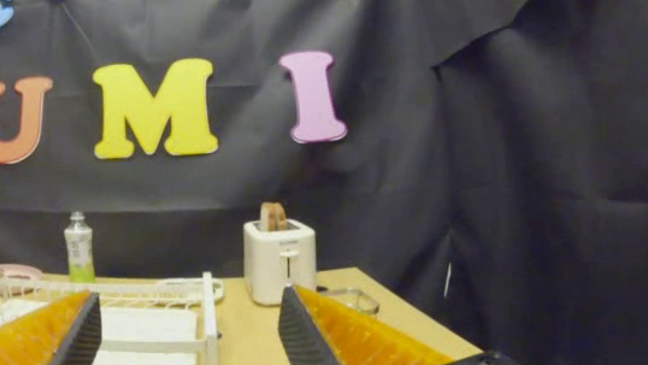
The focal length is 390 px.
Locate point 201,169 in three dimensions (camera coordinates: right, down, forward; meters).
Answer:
(-0.323, -0.039, 0.996)

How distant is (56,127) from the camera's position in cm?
86.3

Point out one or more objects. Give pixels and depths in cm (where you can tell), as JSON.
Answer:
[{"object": "white toaster", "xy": [278, 259], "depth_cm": 70.3}, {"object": "white dish rack", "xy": [136, 321], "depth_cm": 56.2}, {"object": "small bottle", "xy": [78, 247], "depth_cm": 66.5}, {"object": "clear glass dish", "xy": [349, 298]}]

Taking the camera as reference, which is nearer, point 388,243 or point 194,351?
point 194,351

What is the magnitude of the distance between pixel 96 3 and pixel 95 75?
0.921ft

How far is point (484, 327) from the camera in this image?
3.093 ft

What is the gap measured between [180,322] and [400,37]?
1.093 m

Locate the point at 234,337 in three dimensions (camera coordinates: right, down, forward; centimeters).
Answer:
(-11.7, 27.5, 54.2)

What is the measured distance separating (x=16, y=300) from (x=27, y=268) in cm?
26.9

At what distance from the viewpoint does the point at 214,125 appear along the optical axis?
3.324 feet

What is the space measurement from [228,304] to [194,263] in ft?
1.040

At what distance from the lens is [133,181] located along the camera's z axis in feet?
3.075

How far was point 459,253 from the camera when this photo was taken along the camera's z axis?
3.665ft

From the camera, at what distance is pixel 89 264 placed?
2.258ft

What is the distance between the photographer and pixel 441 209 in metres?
1.164

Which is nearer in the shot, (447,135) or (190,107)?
(190,107)

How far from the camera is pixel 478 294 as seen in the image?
3.281 feet

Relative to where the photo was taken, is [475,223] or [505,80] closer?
[505,80]
